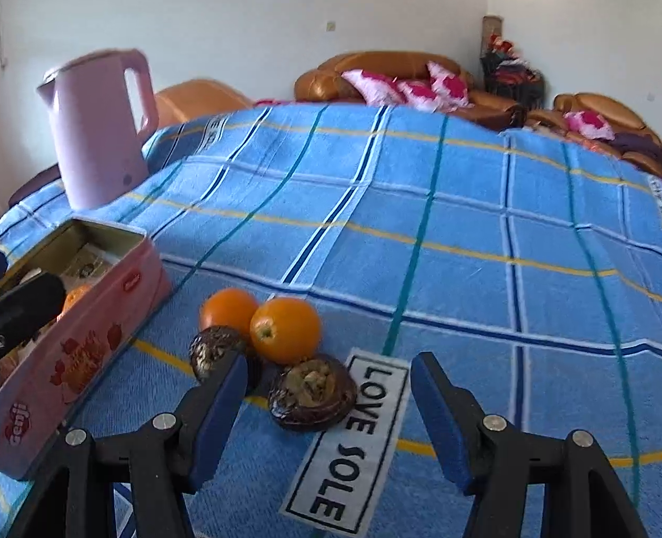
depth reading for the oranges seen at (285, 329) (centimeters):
15.0
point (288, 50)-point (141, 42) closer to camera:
point (141, 42)
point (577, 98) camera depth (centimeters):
230.2
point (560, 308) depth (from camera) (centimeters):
18.0
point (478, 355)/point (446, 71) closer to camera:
point (478, 355)
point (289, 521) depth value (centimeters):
10.2
